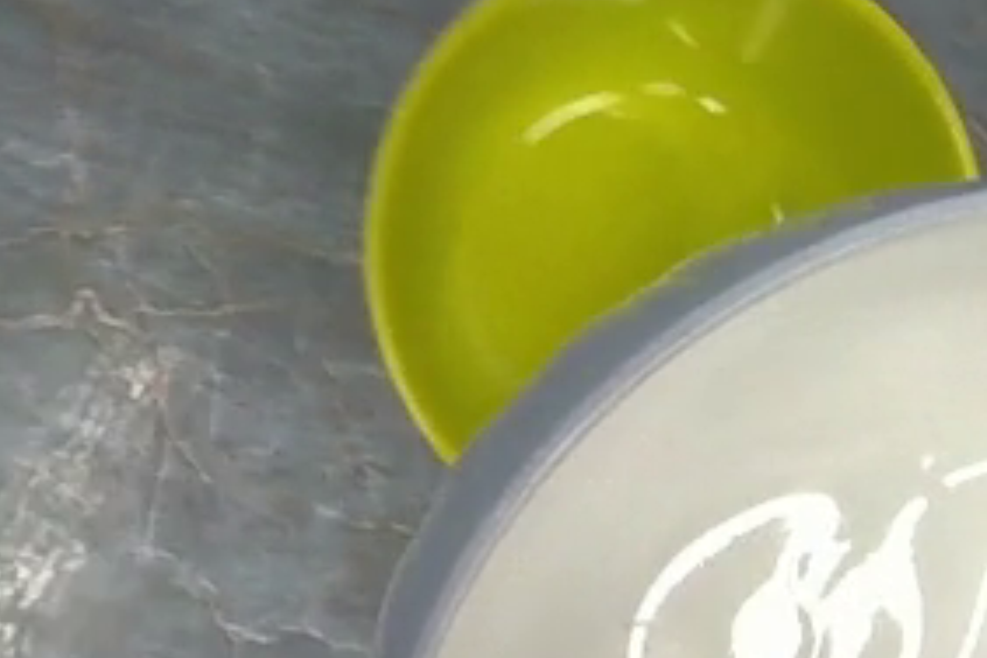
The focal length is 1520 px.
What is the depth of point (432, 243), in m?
0.290
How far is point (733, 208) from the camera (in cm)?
31.2
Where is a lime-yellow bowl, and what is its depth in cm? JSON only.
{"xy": [663, 138], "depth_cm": 30.8}
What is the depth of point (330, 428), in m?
0.321
